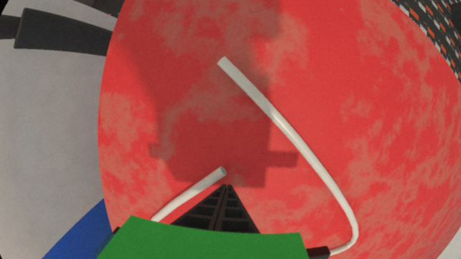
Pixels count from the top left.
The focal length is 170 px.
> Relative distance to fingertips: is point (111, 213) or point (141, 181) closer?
point (141, 181)
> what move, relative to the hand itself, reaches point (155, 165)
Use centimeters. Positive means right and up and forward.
[-5.6, 1.3, 0.5]
